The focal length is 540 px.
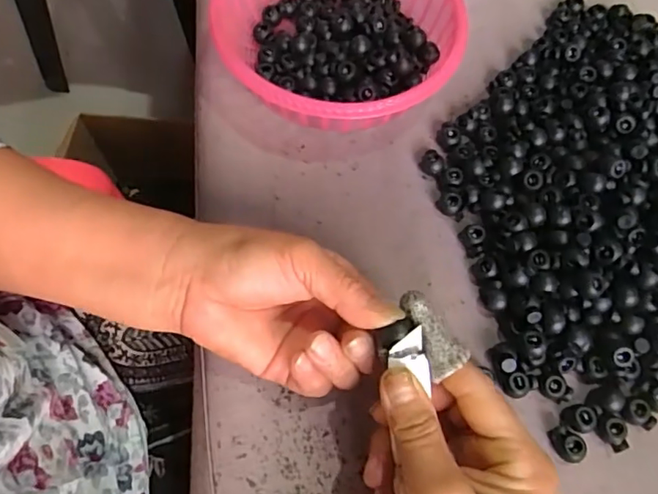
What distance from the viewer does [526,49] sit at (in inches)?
16.86

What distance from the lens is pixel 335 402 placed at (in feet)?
1.006

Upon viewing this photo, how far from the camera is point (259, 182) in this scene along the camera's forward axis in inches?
14.40

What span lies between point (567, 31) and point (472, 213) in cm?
18.8

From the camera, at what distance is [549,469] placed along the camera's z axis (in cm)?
23.1

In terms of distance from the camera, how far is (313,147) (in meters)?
0.378

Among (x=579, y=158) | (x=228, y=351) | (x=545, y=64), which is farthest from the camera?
(x=545, y=64)

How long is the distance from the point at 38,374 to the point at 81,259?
0.091m

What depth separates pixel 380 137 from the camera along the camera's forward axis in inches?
15.03

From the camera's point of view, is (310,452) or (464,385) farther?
(310,452)

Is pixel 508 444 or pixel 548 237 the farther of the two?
pixel 548 237

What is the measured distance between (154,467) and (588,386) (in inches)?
11.61

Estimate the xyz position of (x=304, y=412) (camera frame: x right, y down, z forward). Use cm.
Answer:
(-1.4, 9.3, 30.4)

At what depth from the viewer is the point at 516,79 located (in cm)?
40.1

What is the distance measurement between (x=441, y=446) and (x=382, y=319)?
6.1 cm

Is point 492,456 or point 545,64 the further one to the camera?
point 545,64

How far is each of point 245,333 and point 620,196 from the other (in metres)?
0.242

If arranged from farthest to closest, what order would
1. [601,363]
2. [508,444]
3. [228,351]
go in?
[601,363]
[228,351]
[508,444]

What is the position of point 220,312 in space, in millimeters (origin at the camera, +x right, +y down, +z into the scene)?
(-54, 33, 270)

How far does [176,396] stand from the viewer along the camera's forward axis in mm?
423

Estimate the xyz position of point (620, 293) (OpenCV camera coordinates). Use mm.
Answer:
(171, 27, 315)

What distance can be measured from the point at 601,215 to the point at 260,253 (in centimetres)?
21.4

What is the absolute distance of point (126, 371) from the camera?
1.318 feet
